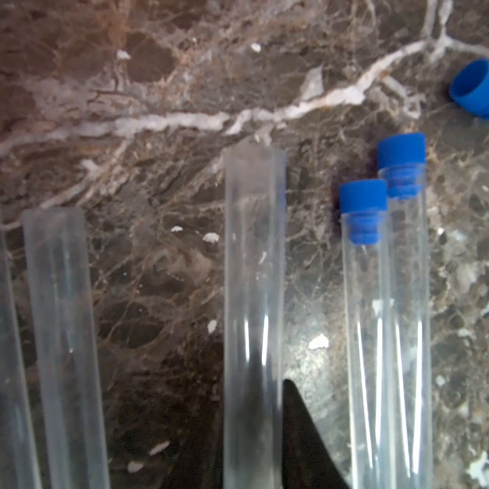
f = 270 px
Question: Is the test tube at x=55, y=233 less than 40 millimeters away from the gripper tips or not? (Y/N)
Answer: N

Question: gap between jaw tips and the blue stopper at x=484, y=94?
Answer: 134 millimeters from the fingertips.

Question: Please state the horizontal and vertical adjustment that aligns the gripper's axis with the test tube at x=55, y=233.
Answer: Shift 62 millimeters left and 49 millimeters up.

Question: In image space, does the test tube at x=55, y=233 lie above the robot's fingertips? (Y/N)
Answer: Y.

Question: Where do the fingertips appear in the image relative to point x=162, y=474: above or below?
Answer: In the image, the fingertips are above point x=162, y=474.

